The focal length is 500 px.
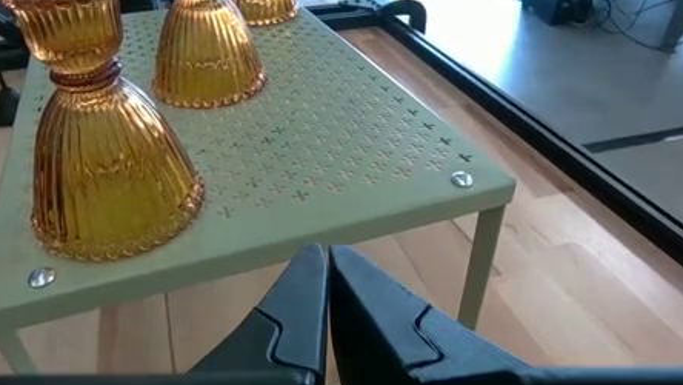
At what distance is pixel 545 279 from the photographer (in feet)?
1.220

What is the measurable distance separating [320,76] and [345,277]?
23.9 cm

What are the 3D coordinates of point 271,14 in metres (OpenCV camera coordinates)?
(-0.055, -0.139, 0.385)

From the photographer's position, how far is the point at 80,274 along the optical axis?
0.555 ft

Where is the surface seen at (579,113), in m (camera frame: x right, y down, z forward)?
(1.178, -0.398, 2.623)

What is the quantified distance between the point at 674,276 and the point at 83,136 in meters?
0.398

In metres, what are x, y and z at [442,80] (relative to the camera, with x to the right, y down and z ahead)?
(0.125, -0.141, 0.647)

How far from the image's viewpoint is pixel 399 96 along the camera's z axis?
0.287 m

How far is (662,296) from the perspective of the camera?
0.364 m

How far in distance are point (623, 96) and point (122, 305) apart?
2981 millimetres

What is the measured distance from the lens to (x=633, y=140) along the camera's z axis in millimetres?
2401

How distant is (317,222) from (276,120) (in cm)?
8.5

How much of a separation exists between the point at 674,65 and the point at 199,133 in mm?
3551

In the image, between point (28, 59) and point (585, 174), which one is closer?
point (585, 174)

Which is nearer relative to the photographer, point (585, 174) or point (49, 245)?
point (49, 245)

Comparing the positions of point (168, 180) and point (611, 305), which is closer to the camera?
point (168, 180)

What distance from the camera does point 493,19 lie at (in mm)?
3710

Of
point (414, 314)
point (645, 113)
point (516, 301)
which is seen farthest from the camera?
point (645, 113)

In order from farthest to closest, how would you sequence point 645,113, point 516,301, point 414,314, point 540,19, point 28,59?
point 540,19, point 645,113, point 28,59, point 516,301, point 414,314

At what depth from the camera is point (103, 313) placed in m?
0.324

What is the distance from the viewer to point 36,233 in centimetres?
17.8

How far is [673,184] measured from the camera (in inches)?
84.55

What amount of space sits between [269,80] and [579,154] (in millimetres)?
316
